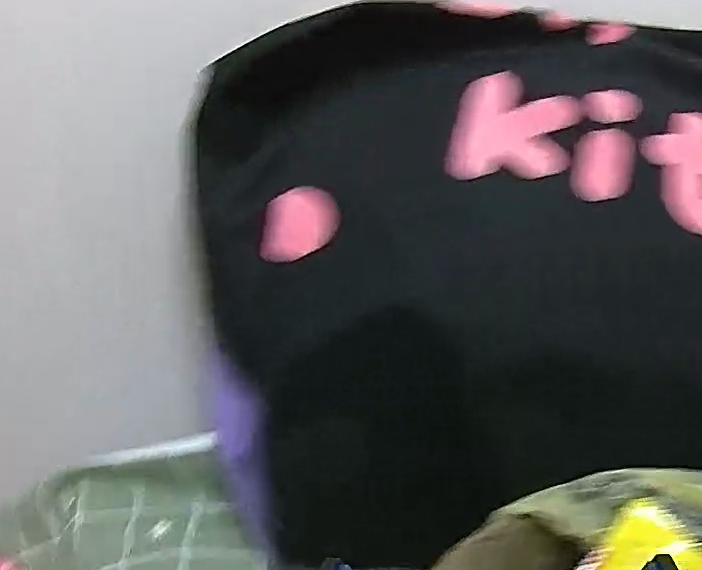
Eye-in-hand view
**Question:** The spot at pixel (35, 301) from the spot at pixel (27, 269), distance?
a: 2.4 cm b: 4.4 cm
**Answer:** a: 2.4 cm

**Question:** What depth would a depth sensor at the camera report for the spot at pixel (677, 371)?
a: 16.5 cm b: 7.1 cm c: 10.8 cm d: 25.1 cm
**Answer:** d: 25.1 cm

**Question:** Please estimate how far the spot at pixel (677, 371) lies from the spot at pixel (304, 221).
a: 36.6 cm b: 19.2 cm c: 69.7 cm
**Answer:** b: 19.2 cm

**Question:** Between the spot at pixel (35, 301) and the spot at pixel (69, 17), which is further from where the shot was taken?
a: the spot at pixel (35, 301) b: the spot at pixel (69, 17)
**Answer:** a: the spot at pixel (35, 301)

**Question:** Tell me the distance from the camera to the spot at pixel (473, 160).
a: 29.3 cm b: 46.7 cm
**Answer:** a: 29.3 cm

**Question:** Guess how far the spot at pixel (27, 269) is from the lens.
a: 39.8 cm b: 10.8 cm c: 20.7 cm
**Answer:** a: 39.8 cm

